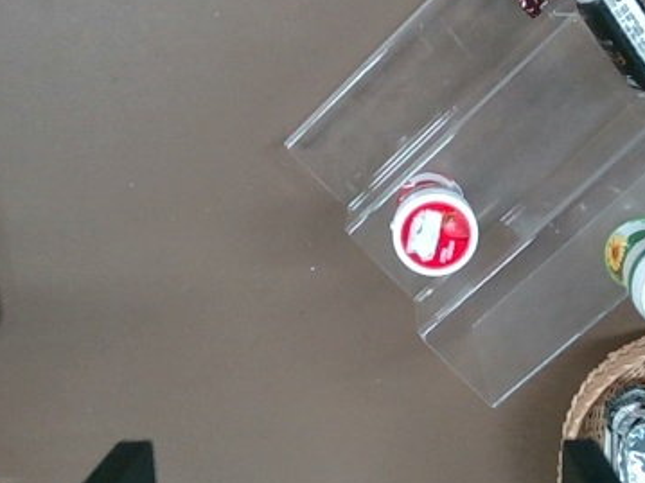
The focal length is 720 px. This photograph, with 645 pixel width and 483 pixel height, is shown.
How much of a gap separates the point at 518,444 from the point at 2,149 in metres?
0.51

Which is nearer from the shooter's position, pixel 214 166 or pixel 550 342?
pixel 550 342

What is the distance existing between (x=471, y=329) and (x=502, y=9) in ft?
0.85

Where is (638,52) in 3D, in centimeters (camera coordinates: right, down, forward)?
(18.1, -10.9, 38.8)

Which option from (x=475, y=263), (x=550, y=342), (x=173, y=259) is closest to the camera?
(x=550, y=342)

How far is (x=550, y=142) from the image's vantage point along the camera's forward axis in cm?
56.7

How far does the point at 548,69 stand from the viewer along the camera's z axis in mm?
548

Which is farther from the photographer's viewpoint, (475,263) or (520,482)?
(520,482)

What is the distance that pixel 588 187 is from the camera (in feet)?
1.84

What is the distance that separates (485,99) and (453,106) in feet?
0.09

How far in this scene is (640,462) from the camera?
561 mm

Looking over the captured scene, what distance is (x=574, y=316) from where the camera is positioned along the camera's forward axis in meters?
0.51

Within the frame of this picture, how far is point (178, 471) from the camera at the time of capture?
69.1cm

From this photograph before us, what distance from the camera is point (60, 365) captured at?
66.9cm

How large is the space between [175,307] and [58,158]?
0.512 feet

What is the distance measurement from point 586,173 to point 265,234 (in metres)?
0.27

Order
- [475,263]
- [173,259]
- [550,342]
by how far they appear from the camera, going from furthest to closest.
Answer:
[173,259] > [475,263] > [550,342]

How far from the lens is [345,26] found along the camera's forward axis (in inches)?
21.92

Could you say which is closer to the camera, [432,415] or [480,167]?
[480,167]

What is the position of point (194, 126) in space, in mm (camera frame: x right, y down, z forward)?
(-103, -94, 593)

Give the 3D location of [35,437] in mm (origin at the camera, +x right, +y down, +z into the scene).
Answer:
(-256, 175, 694)

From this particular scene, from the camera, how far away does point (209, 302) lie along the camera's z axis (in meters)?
0.64
